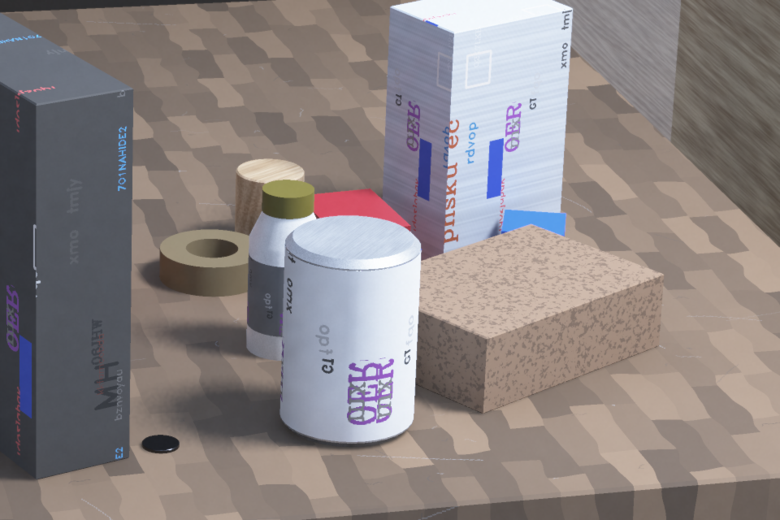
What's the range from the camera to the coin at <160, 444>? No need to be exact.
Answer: From where the picture was taken, the coin at <160, 444> is about 6ft away.
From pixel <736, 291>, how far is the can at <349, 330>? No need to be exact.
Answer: The distance of pixel <736, 291> from the can at <349, 330> is about 1ft.
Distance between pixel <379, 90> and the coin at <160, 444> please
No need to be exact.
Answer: The distance of pixel <379, 90> from the coin at <160, 444> is about 2ft.
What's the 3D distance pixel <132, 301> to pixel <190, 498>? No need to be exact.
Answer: Pixel <132, 301> and pixel <190, 498> sit about 1ft from each other.
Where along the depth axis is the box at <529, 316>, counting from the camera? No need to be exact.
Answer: From the look of it, the box at <529, 316> is 6ft from the camera.
